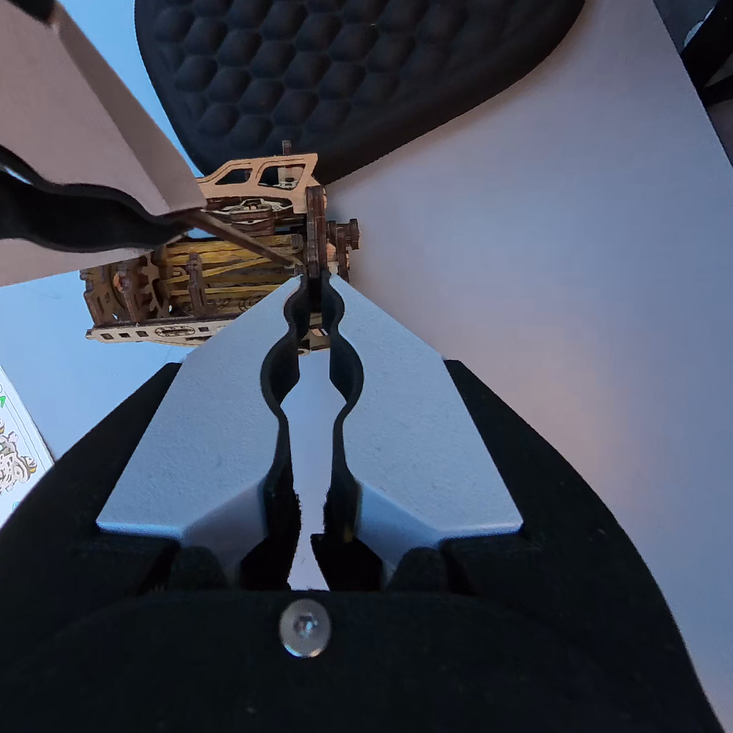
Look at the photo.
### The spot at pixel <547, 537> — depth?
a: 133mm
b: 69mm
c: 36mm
b

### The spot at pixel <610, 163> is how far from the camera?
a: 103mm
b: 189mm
b

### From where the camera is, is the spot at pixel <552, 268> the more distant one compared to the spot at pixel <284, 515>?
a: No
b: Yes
a

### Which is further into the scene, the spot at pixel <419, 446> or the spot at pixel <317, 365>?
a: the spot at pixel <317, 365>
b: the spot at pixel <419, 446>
a

